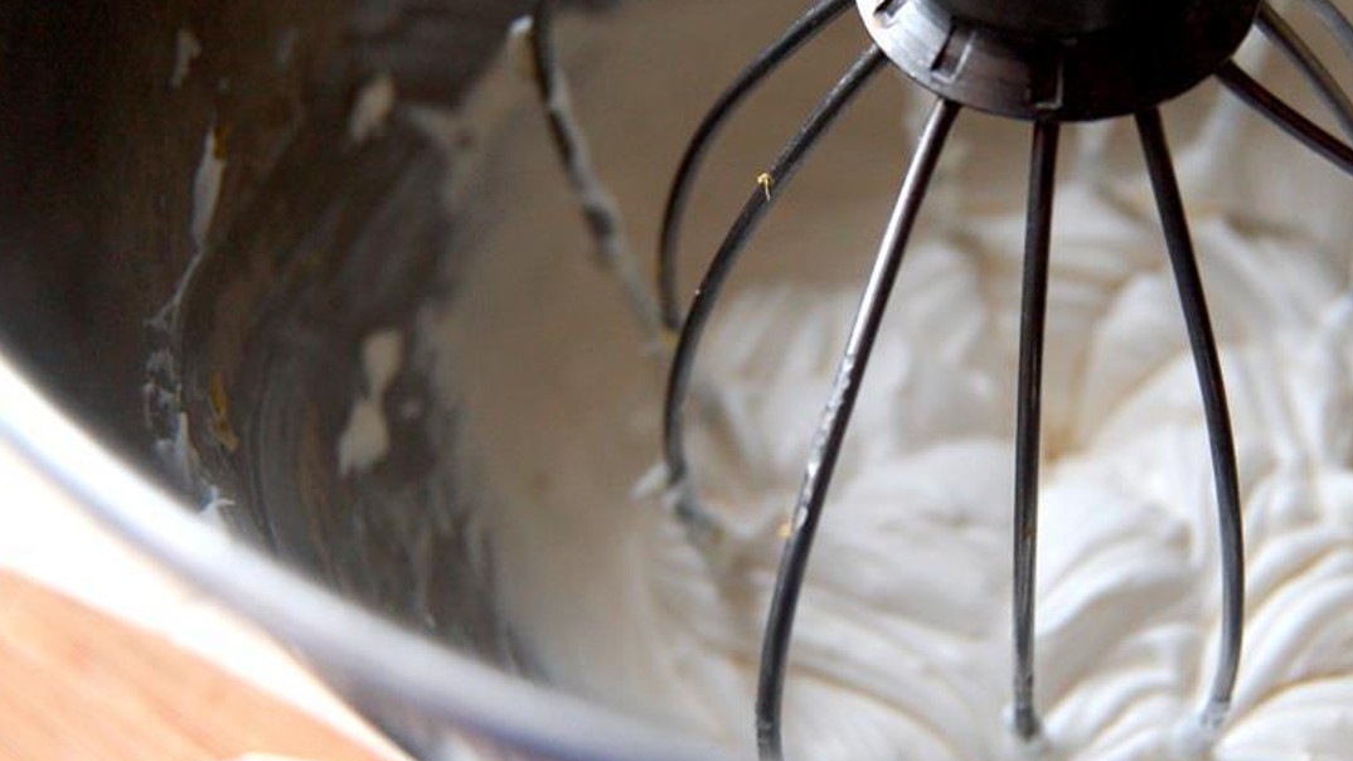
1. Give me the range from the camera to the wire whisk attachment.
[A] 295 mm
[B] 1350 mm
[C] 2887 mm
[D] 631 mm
[A]
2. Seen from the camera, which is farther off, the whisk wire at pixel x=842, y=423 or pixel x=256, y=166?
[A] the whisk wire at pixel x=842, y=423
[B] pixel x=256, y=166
[B]
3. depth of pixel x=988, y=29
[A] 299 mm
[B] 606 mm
[A]
